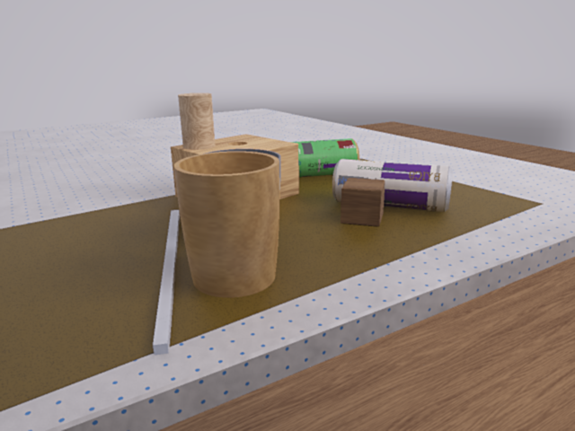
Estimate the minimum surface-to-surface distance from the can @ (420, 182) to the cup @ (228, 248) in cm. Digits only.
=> 16.5
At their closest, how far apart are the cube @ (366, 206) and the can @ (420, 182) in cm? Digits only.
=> 0.7
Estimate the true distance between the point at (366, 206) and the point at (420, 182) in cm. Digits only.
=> 7.5
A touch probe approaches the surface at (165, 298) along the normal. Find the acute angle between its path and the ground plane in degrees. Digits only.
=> 90
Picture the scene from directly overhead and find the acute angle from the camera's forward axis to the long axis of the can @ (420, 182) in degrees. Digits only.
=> 70
